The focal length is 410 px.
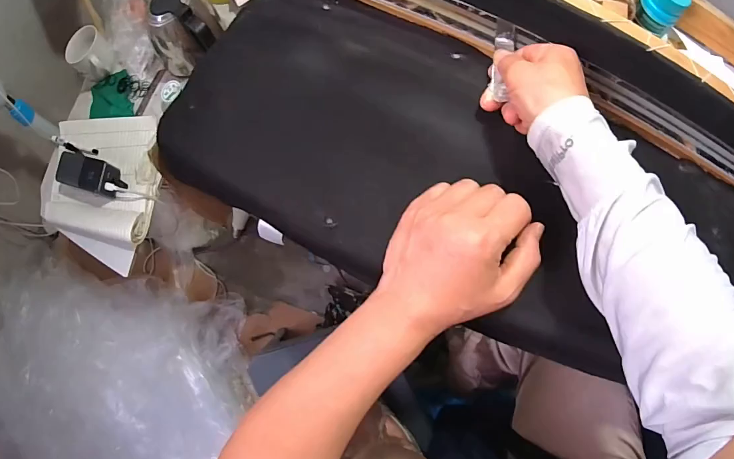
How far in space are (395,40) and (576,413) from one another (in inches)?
19.70

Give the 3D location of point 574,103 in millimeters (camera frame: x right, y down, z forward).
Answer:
(137, -82, 238)

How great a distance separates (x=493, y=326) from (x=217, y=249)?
82.4cm

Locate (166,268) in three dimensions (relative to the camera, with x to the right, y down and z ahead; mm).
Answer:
(-535, 120, 985)

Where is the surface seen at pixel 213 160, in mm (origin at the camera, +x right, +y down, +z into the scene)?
(-136, -55, 337)

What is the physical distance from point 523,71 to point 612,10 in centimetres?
11.1

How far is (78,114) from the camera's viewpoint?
61.3 cm

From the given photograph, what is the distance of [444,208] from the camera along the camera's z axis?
0.873ft

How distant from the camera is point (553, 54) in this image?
0.841ft

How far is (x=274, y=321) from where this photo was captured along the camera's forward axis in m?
1.010

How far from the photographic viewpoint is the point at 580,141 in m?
0.230

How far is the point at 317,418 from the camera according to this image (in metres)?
0.243

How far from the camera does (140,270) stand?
0.969 meters

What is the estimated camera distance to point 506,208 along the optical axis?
25.6 cm

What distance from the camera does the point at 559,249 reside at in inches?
11.87
